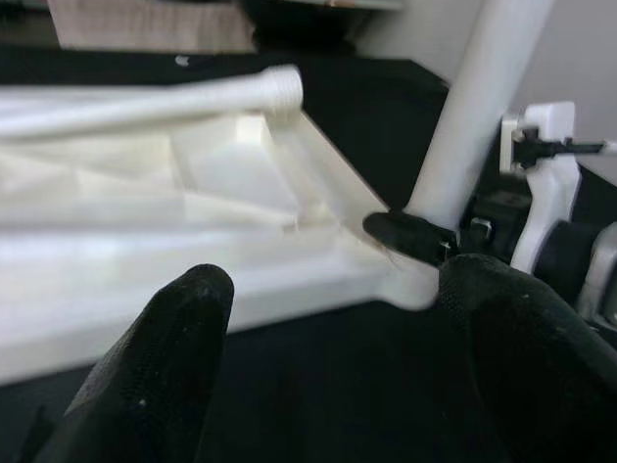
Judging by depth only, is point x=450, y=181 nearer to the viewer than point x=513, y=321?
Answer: No.
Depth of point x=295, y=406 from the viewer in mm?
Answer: 264mm.
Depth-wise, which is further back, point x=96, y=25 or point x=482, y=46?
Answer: Point x=96, y=25.
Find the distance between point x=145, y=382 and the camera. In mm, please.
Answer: 61mm.
